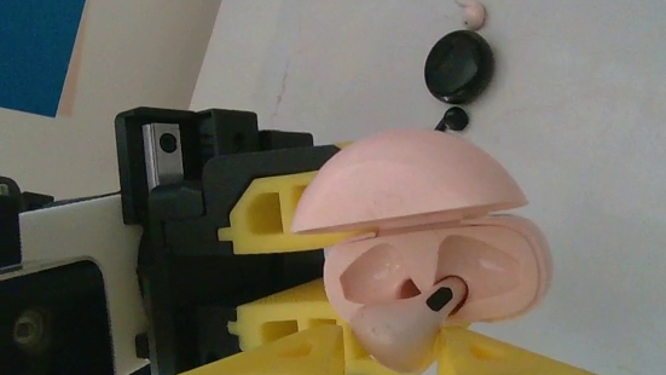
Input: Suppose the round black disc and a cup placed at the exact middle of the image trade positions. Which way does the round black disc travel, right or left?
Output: Left.
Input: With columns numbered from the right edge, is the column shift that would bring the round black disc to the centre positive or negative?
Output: Positive.
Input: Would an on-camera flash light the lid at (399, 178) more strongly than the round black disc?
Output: Yes.
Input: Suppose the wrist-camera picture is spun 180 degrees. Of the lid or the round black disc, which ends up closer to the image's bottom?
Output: The round black disc.
